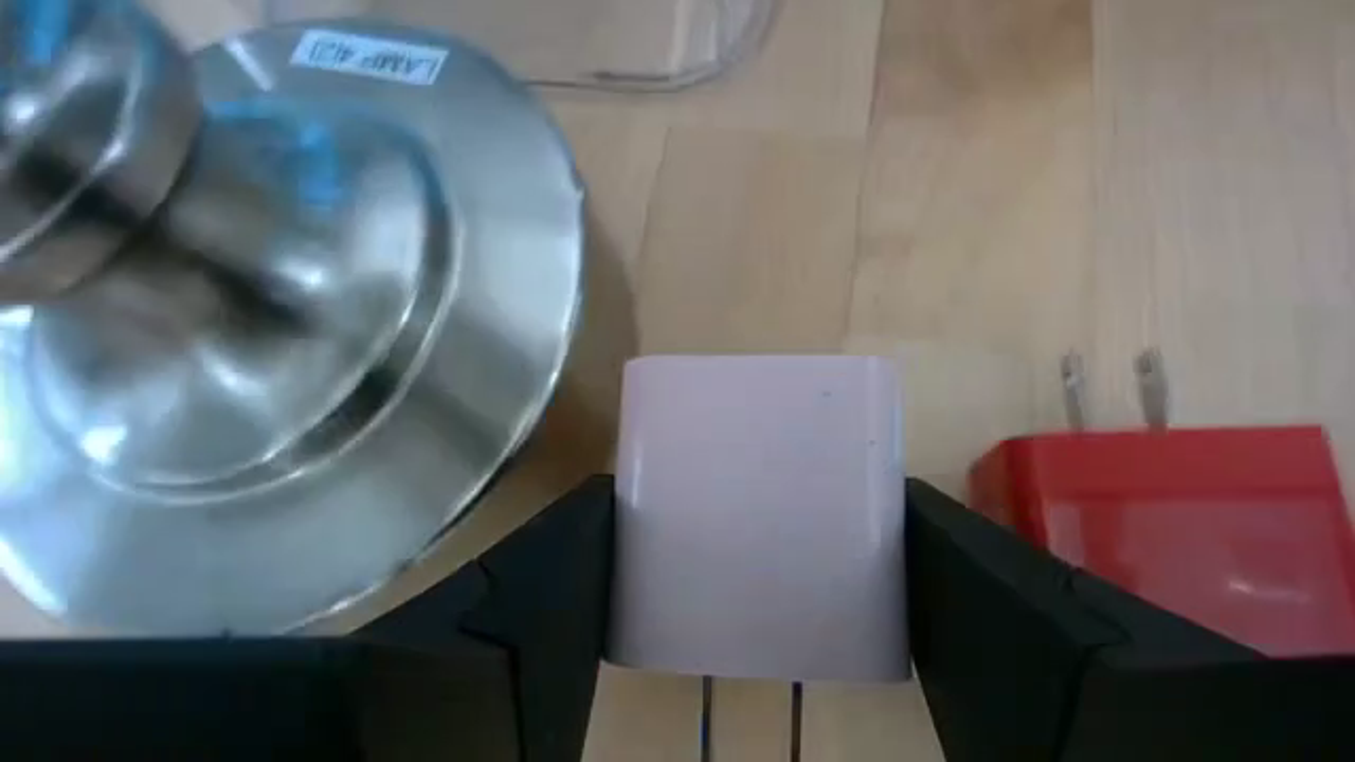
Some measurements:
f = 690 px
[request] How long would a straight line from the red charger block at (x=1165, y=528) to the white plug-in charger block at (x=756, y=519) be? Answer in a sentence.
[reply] The Euclidean distance from the red charger block at (x=1165, y=528) to the white plug-in charger block at (x=756, y=519) measures 5.9 cm.
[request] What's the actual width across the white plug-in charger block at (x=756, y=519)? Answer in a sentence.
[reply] The white plug-in charger block at (x=756, y=519) is approximately 3.9 cm in width.
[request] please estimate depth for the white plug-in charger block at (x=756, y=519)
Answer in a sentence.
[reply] Along the camera's viewing axis, the white plug-in charger block at (x=756, y=519) is 9.2 cm out.
